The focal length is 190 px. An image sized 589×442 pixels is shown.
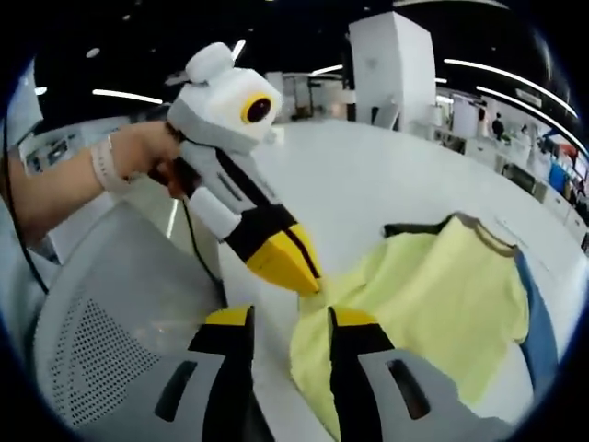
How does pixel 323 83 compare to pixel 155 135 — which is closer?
pixel 155 135

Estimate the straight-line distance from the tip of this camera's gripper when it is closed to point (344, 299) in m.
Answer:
0.089

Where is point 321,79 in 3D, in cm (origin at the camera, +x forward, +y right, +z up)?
(577.3, 112.1, 524.9)

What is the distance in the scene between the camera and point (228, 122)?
11.8 cm

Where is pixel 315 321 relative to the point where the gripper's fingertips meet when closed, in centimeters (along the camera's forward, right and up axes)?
(4.7, 1.2, -4.4)

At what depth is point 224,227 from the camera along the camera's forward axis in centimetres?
10.9

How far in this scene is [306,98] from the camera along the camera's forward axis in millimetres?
6137

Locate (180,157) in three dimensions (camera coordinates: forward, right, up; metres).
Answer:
(0.115, -0.077, 0.044)

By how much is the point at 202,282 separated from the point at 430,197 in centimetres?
49.0

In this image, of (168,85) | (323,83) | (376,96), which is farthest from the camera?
(323,83)

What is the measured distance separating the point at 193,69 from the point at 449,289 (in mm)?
351

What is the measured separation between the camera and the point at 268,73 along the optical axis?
5246mm

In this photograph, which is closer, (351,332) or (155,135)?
(351,332)

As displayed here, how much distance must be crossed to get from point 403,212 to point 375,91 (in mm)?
3007

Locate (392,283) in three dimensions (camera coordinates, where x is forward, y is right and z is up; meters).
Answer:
(0.204, 0.122, -0.074)

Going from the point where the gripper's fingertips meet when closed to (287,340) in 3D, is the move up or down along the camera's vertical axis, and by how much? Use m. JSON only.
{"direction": "down", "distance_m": 0.065}

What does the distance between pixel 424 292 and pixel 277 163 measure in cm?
56.5

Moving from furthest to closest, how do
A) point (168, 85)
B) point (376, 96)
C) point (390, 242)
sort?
point (168, 85) > point (376, 96) > point (390, 242)

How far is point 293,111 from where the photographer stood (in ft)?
20.749

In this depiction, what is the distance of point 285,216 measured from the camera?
0.487ft

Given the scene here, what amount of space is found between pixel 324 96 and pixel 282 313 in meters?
7.796

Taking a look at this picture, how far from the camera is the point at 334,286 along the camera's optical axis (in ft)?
0.710

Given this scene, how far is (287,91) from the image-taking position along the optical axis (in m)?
5.865

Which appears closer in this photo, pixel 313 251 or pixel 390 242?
pixel 313 251

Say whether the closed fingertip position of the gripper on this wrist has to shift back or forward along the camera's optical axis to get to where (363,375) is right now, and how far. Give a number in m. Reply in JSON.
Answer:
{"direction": "back", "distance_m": 0.076}

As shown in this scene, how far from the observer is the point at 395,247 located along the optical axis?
0.255 meters

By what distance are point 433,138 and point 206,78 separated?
371.4 cm
